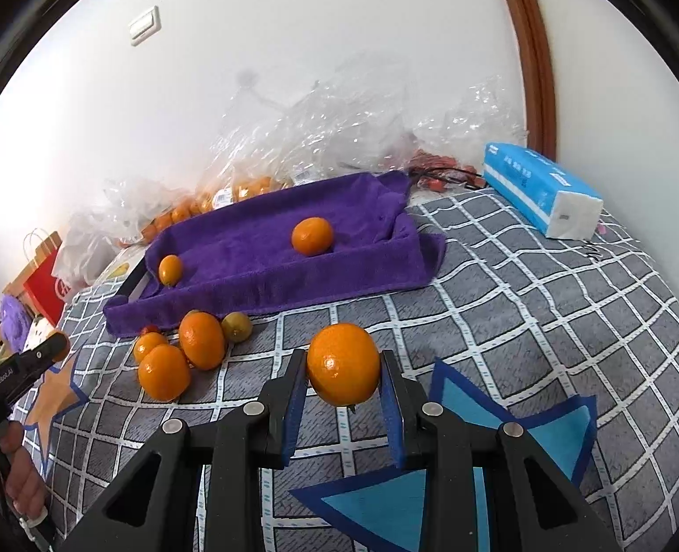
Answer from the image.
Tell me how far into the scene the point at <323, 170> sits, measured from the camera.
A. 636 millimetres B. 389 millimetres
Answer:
B.
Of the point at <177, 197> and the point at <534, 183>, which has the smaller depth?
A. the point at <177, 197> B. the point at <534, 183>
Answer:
B.
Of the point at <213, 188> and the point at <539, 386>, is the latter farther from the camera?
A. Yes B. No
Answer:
B.
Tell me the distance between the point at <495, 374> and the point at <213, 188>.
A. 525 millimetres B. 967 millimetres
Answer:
A.
